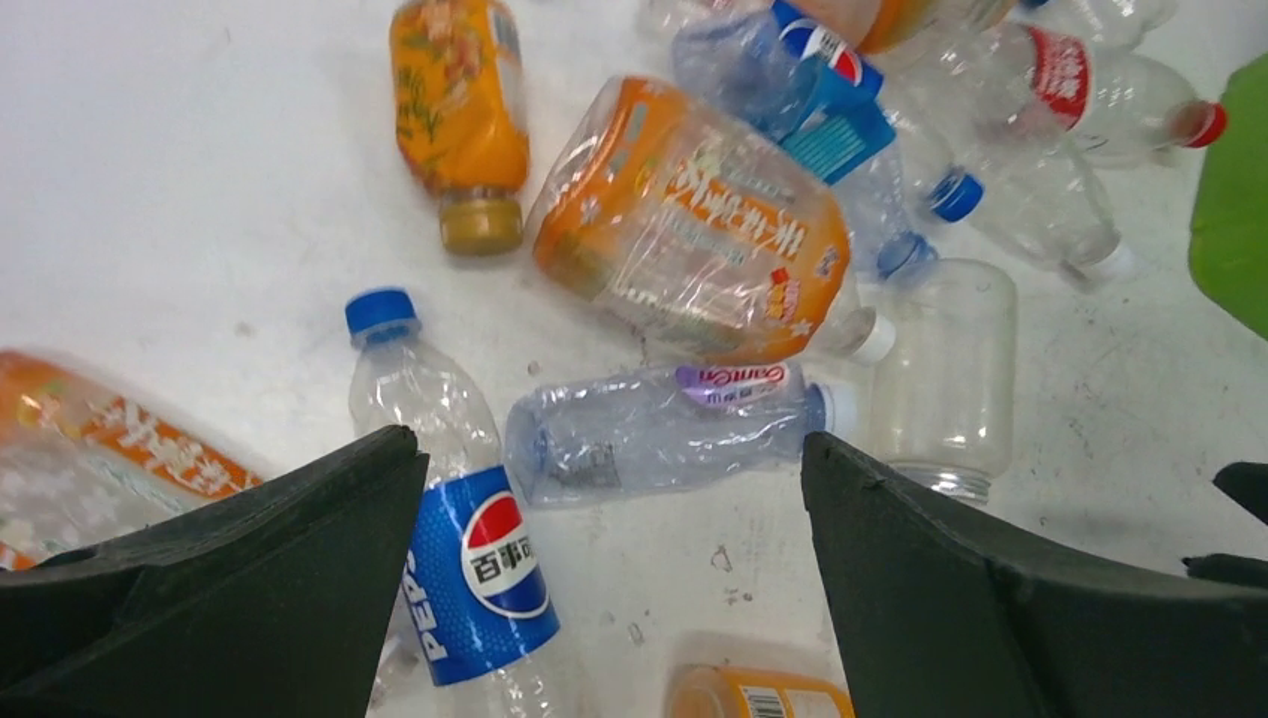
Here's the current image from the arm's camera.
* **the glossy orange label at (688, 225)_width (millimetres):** 146
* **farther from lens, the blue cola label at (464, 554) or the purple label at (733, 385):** purple label
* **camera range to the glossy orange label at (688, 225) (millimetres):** 307
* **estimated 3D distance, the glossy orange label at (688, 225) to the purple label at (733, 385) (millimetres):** 86
